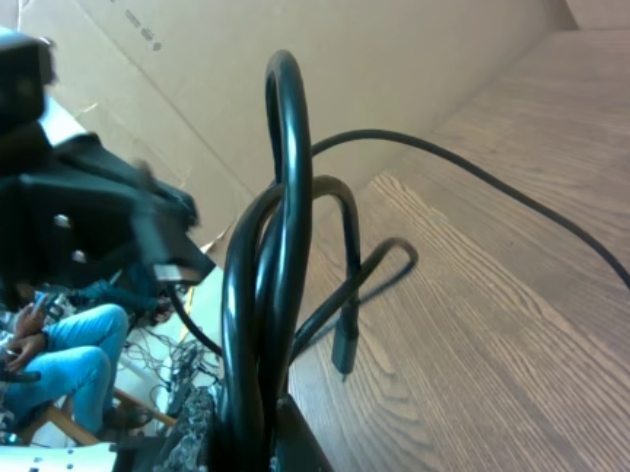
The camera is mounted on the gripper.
Give the range difference of the spot at x=576, y=92 relative to the spot at x=130, y=466. In millimetres, please. A rough figure will do. Use a full sentence.
Answer: Compared with the spot at x=130, y=466, the spot at x=576, y=92 is farther from the lens by 314 millimetres.
Give the range difference of the spot at x=374, y=177 relative to the spot at x=584, y=417. In millimetres, please. A rough figure will do. Use a full sentence.
Answer: Compared with the spot at x=584, y=417, the spot at x=374, y=177 is farther from the lens by 557 millimetres.
Give the range difference of the spot at x=395, y=111 relative to the spot at x=419, y=296. In millimetres, please. A rough figure will do. Use a full sentence.
Answer: Compared with the spot at x=419, y=296, the spot at x=395, y=111 is farther from the lens by 310 millimetres.
Range to the spot at x=349, y=376 in millimetres? A rough figure will do. Use a full sentence.
Answer: The estimated depth of the spot at x=349, y=376 from the camera is 563 millimetres.
Now find how far the spot at x=349, y=376 is from the spot at x=419, y=296. In millimetres, please. A rough figure will do. Use a full sentence.
Answer: Measured in 3D, the distance from the spot at x=419, y=296 to the spot at x=349, y=376 is 129 millimetres.
